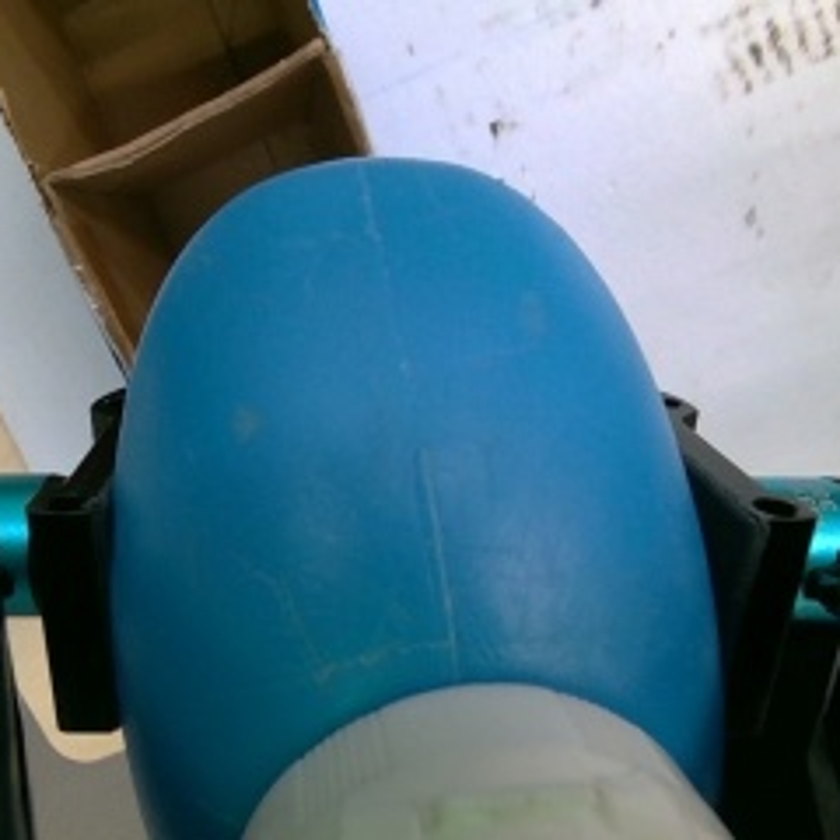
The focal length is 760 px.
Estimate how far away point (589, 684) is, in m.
0.07
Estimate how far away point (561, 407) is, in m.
0.07
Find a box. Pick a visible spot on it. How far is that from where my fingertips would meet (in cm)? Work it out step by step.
Where the fingertips would meet: at (383, 470), depth: about 11.4 cm
Box: at (173, 96), depth: about 38.2 cm
Forward = object depth - fingertip depth = 38.2 - 11.4 = 26.8 cm
Right of the fingertips: about -8.3 cm
Down from the fingertips: about -17.1 cm
Distance = sqrt(forward^2 + right^2 + down^2) = sqrt(26.8^2 + (-8.3)^2 + (-17.1)^2) = 32.9 cm
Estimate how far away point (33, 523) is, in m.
0.08
